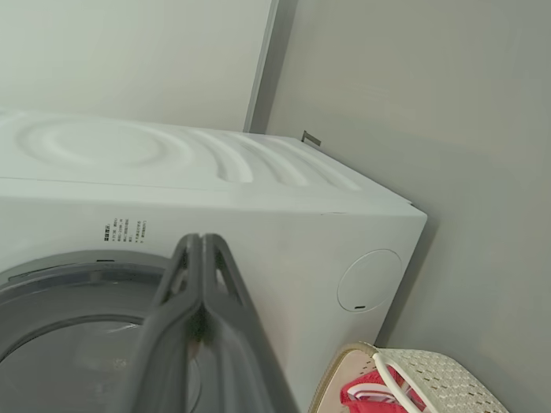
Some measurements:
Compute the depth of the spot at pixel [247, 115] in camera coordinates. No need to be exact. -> 39 inches
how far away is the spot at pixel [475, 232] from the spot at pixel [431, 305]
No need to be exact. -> 5 inches
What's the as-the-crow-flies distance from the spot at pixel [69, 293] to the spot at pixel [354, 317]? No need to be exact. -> 15 inches
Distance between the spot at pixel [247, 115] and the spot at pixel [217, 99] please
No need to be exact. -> 3 inches
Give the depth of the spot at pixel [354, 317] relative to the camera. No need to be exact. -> 22 inches
